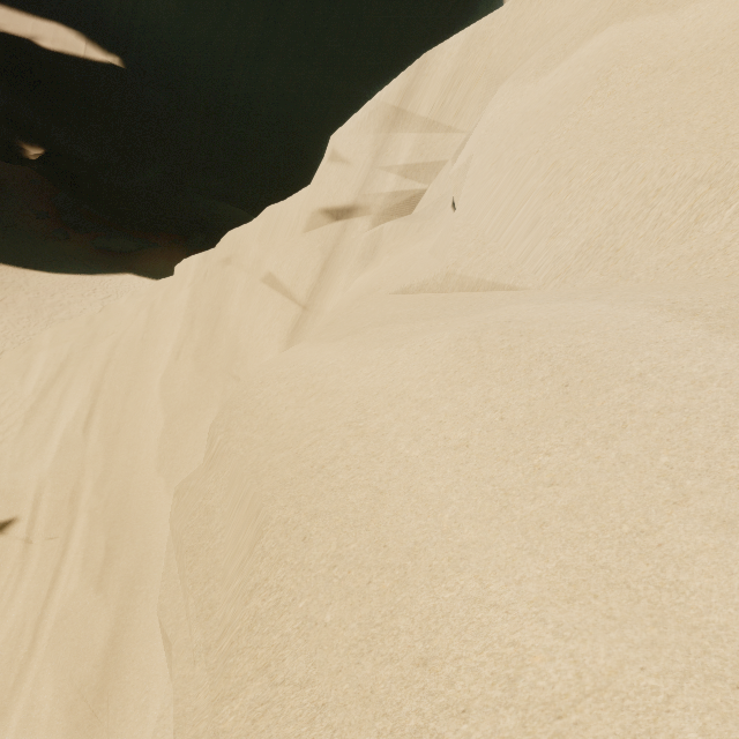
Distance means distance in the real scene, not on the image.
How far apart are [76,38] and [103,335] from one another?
25058 millimetres

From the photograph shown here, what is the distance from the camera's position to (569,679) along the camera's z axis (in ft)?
2.44

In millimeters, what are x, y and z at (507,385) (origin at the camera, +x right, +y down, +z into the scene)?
(500, 56, 1338)

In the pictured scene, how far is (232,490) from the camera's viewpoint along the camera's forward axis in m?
2.08

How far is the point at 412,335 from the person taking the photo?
2152 mm

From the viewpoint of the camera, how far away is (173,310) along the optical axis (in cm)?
968

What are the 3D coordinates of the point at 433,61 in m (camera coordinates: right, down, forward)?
(0.83, -3.97, 4.77)

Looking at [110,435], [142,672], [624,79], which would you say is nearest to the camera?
[624,79]

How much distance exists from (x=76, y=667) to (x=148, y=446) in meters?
3.94

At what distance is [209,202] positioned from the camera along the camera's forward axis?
3316 cm

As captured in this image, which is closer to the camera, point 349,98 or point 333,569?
point 333,569

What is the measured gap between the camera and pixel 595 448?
1.05 m

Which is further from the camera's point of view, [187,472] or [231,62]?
[231,62]

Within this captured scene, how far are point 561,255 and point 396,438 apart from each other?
1486 millimetres

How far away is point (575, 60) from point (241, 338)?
661 centimetres

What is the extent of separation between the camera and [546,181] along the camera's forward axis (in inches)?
91.8

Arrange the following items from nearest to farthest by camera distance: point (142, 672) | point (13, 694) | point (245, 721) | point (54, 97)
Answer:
point (245, 721) < point (142, 672) < point (13, 694) < point (54, 97)

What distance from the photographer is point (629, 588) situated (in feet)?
2.65

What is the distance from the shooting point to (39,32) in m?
22.3

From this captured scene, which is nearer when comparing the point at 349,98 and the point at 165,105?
the point at 165,105

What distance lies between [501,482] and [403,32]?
40.0 meters

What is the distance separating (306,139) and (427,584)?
3782 cm

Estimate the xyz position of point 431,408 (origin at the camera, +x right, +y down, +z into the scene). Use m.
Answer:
(0.24, 0.15, 1.42)
